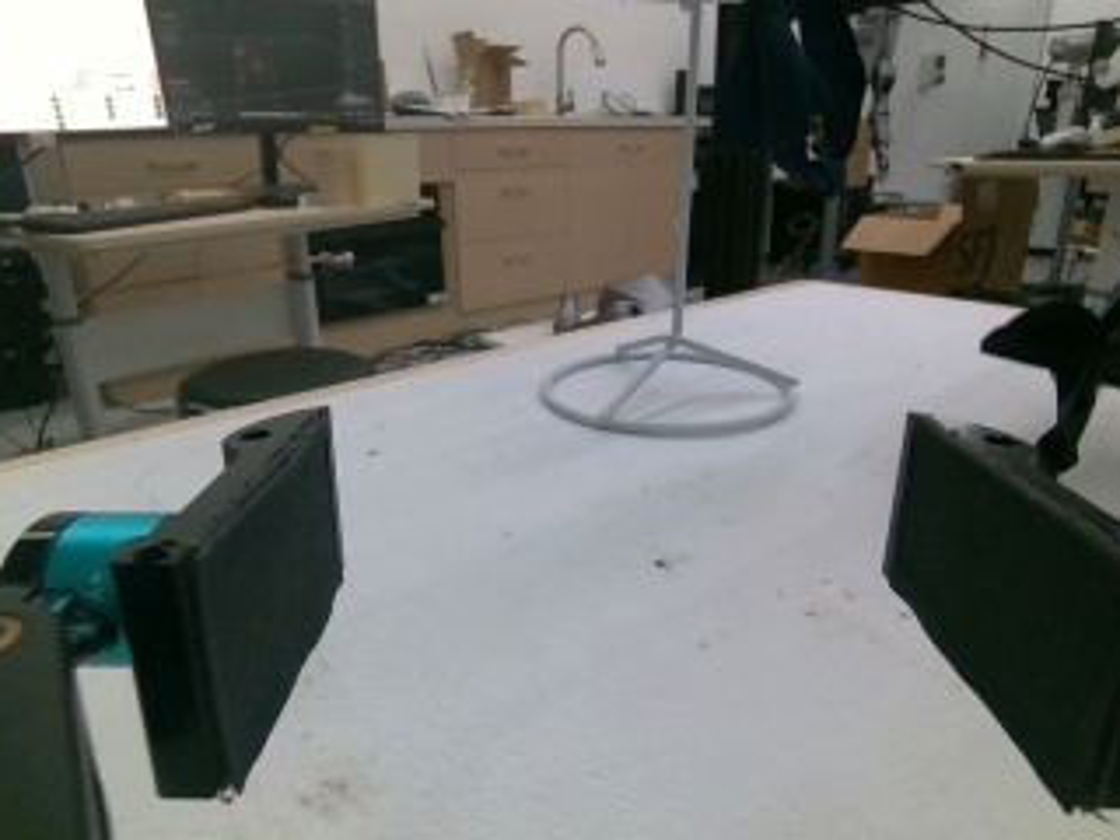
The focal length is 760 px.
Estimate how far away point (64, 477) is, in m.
0.327
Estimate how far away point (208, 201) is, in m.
1.505
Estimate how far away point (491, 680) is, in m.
0.199
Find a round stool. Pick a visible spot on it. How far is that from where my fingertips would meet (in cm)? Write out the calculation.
Where the fingertips would meet: at (609, 462), depth ≈ 11.2 cm
Round stool: at (267, 376), depth ≈ 121.8 cm
Ahead = object depth - fingertip depth = 121.8 - 11.2 = 110.6 cm
Right of the fingertips ≈ -44.3 cm
Down from the fingertips ≈ -7.2 cm
Straight-line distance = √(ahead² + right² + down²) = √(110.6² + (-44.3)² + (-7.2)²) = 119.4 cm
